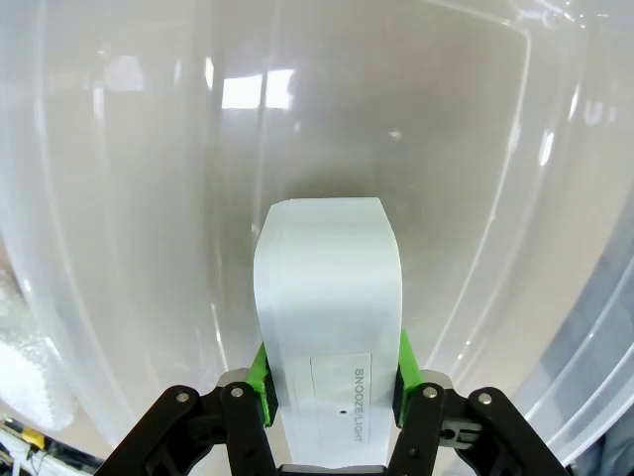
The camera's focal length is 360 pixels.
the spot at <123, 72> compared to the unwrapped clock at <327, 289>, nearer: The unwrapped clock at <327, 289>
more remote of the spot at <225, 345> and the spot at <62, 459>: The spot at <62, 459>
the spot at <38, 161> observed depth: 16.1 cm
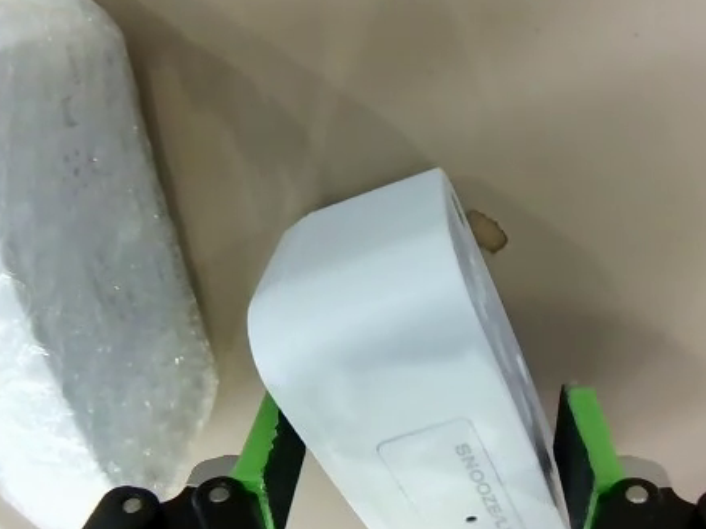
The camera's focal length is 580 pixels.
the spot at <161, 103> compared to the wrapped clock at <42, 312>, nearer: The wrapped clock at <42, 312>
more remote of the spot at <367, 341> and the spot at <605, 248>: The spot at <605, 248>
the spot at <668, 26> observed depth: 13.5 cm
